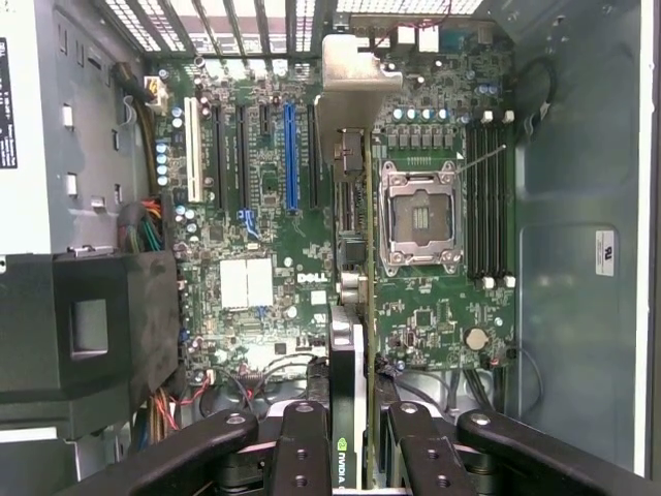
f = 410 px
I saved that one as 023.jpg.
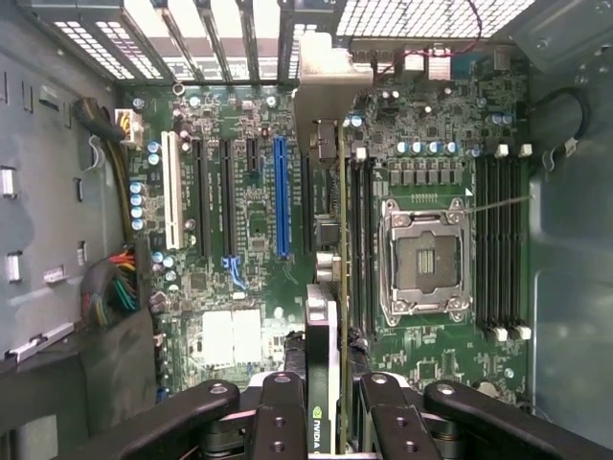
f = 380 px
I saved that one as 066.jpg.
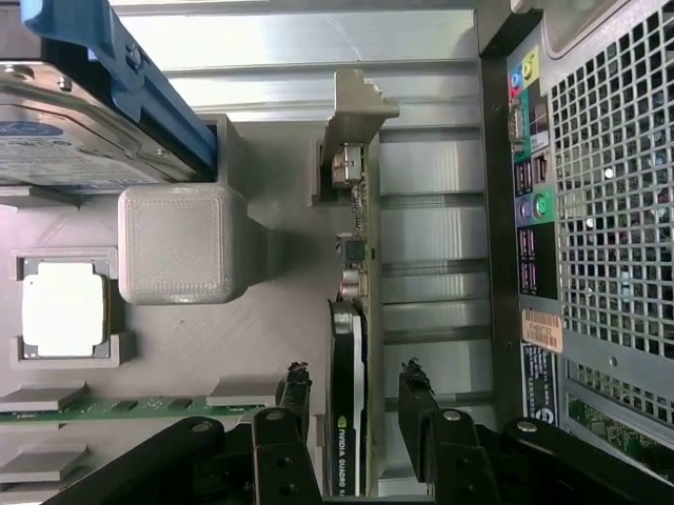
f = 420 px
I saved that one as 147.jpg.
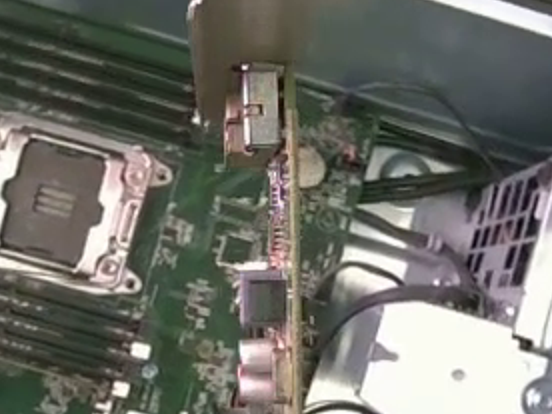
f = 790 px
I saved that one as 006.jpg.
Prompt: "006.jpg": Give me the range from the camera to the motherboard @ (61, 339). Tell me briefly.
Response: 14.7 in or so.

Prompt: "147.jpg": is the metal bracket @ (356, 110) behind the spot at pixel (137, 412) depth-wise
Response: No

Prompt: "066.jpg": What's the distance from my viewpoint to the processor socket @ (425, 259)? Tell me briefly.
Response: It's 12.1 in away.

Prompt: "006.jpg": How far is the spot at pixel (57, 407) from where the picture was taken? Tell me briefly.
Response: That's 14.6 in.

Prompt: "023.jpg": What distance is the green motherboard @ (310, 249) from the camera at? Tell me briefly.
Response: About 14.3 in from the camera.

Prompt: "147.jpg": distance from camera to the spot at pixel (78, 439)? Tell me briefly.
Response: I'd estimate 9.1 in.

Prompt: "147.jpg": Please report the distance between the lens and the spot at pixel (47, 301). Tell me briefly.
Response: Approximately 8.6 in.

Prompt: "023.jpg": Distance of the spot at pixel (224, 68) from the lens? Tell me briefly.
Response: Close to 13.7 in.

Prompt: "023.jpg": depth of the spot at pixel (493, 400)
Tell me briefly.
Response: The camera is 15.8 in from the spot at pixel (493, 400).

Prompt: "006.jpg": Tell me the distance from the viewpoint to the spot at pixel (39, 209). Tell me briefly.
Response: That's 15.0 in.

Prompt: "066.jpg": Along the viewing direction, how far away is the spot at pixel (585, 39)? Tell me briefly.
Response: Looks like 8.6 in.

